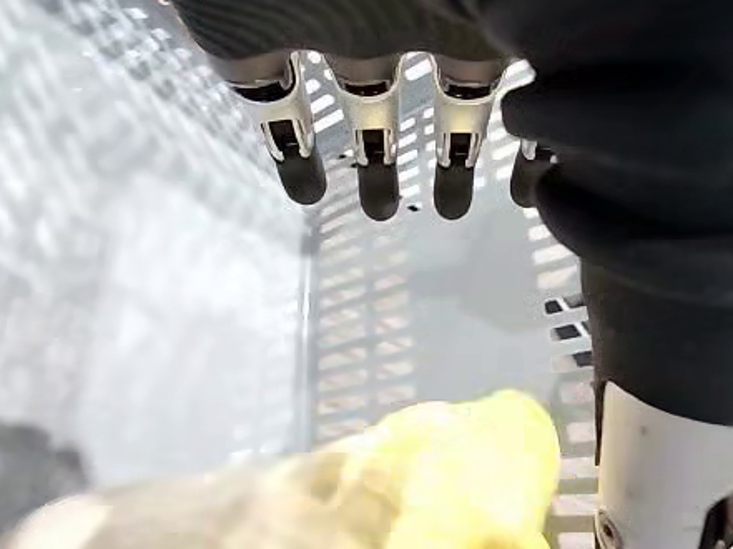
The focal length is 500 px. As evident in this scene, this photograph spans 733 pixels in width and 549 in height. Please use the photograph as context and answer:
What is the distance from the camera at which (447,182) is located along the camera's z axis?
0.18 m

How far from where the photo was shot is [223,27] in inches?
3.39

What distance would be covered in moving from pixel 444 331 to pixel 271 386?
0.12 meters

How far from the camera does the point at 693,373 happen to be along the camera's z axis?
2.74 inches

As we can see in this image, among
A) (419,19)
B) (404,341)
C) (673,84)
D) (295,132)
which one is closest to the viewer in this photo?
(673,84)

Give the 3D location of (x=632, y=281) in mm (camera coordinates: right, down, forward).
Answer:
(36, 1, 65)

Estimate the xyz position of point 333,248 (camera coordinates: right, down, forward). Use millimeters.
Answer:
(-23, -18, 383)

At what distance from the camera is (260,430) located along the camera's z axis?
31.3 cm

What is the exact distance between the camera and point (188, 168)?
1.106 feet

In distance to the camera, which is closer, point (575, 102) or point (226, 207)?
point (575, 102)

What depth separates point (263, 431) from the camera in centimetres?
31.5

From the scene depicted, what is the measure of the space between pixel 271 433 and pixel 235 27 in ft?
0.90

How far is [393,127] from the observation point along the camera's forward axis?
0.544ft

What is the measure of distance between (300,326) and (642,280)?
0.32 m

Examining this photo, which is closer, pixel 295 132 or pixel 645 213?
pixel 645 213

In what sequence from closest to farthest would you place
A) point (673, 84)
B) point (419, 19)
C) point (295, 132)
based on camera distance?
1. point (673, 84)
2. point (419, 19)
3. point (295, 132)

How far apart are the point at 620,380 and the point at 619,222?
0.107 ft

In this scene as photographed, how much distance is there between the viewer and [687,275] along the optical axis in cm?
5.8

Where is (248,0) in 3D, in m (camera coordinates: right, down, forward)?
(-0.016, -0.038, 0.078)

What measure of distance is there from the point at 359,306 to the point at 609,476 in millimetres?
254

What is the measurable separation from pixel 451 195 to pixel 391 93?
0.04 metres

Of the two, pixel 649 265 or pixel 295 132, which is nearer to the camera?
pixel 649 265

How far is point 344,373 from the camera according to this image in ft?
1.06
